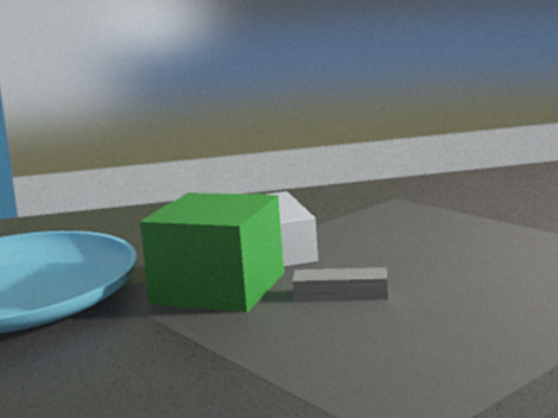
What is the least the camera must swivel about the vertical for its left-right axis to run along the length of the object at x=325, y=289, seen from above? 6 deg
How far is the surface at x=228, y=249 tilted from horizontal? 90 deg
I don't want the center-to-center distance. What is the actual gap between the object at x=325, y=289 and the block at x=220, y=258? 21 millimetres
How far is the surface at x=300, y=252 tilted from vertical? 0 deg
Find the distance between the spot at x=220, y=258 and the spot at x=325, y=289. 76 millimetres
